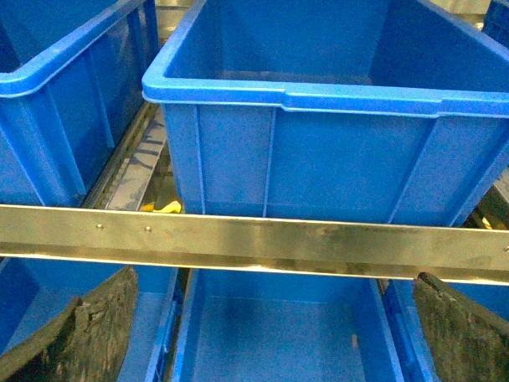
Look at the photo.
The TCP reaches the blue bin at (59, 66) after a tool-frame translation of 184 mm left, 26 mm up and 268 mm forward.
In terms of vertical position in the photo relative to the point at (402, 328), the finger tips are further up.
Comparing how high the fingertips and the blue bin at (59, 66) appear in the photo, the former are lower.
